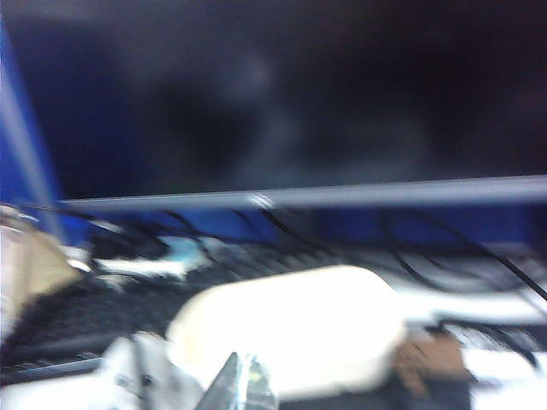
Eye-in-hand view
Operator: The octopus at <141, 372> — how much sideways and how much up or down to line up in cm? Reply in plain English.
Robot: To center the octopus at <141, 372> on the tool axis, the gripper moves 10.6 centimeters to the left and 20.4 centimeters down.
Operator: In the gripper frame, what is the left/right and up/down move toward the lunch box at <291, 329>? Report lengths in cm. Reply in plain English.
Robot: The alignment correction needed for the lunch box at <291, 329> in the tool frame is 1.7 centimeters to the right and 22.3 centimeters down.
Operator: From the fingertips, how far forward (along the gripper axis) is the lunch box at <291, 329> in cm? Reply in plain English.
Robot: The lunch box at <291, 329> lies ahead of the gripper tips, along the gripper axis, by 20.0 centimeters.
